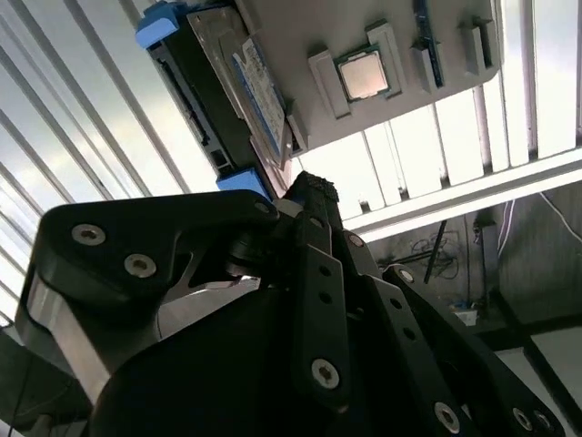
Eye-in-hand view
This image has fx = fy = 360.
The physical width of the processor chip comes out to 1.2 inches.
